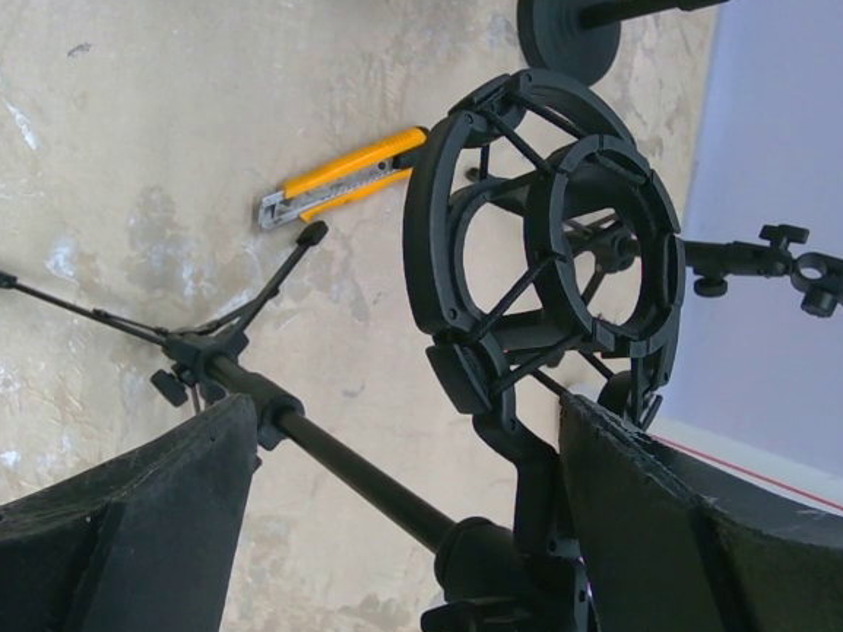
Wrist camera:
Query: Compute the lateral displacement of the yellow utility knife @ (x=367, y=170) from the center of the fingertips. (in centimeters) Round it.
Result: 3 centimetres to the left
Query: The yellow utility knife @ (x=367, y=170) — how far ahead of the fingertips along the approach axis (centimeters)? Round it.
Result: around 27 centimetres
